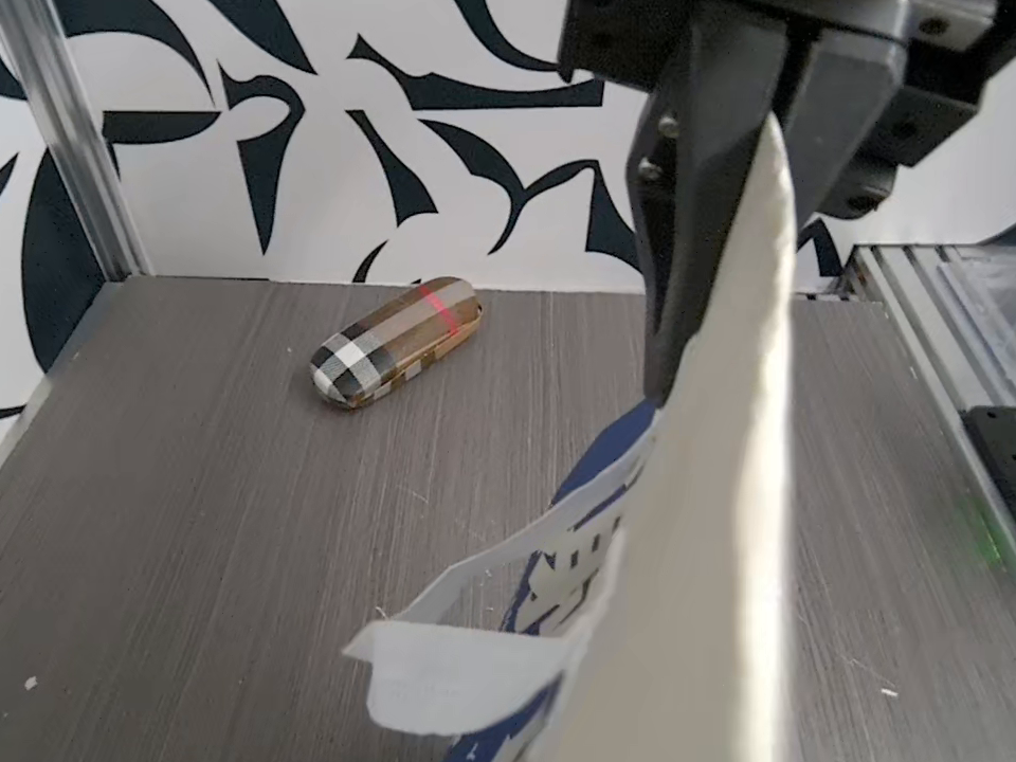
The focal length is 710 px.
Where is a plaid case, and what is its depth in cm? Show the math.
Position in the image: (396, 355)
Opposite edges: (376, 309), (416, 374)
Apparent span = √((416 − 376)² + (374 − 309)²) = 76 px
Physical span ≈ 5.9 cm
Distance from the camera = focal length × physical span / apparent span = 710 × 5.9 / 76 = 55.1 cm
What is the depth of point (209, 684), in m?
0.418
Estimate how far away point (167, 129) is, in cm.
64.1
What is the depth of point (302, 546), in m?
0.479
